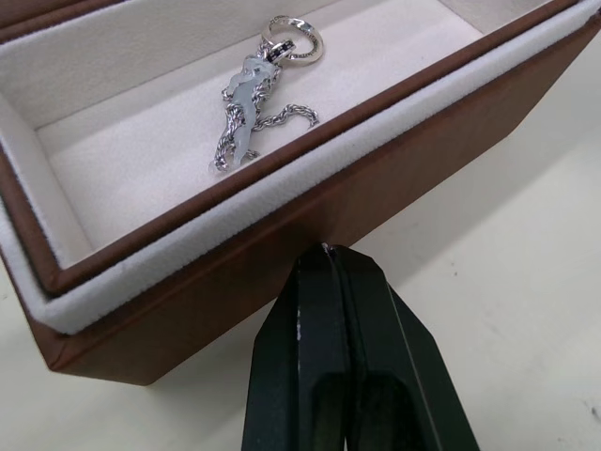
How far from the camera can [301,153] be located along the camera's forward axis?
2.68 inches

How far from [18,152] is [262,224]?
0.185 feet

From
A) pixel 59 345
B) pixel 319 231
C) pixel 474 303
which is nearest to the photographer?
pixel 59 345

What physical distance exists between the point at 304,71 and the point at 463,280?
0.295ft

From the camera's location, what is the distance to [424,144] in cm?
8.6

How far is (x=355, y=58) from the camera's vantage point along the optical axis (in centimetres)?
13.8

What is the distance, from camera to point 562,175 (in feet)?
0.46

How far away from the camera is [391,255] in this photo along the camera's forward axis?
0.12 meters

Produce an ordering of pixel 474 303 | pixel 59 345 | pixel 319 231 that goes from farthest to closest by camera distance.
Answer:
pixel 474 303
pixel 319 231
pixel 59 345

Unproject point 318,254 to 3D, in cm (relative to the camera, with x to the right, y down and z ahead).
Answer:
(0.4, 0.7, 8.4)

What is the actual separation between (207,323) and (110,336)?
0.098 ft

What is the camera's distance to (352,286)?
0.07 metres

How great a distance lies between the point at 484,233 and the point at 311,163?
8.6cm

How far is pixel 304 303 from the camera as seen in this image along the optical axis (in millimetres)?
67

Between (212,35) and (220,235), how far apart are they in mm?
93

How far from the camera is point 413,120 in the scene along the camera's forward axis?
0.08m

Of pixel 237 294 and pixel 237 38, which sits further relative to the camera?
pixel 237 38

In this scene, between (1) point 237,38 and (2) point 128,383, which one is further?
(1) point 237,38

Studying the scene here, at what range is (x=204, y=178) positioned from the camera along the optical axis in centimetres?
11.2

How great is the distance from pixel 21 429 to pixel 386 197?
0.368ft

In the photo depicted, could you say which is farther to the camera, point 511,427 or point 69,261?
point 511,427

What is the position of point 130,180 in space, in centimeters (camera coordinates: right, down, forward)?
(-5.1, -1.3, 11.1)

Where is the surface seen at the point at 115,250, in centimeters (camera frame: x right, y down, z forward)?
(-3.0, 0.5, 6.0)
